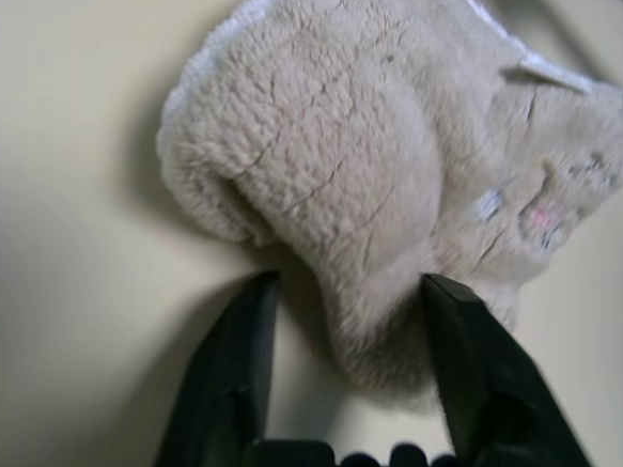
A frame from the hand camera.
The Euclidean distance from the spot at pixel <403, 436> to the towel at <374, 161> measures 8 centimeters.
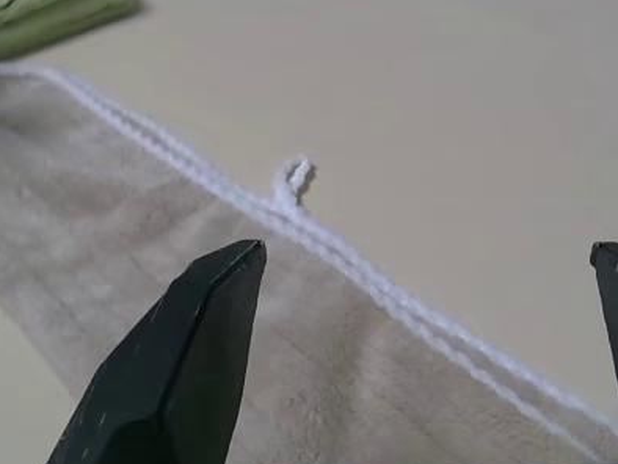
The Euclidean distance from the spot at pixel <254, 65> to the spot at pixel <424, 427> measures 27 centimeters.
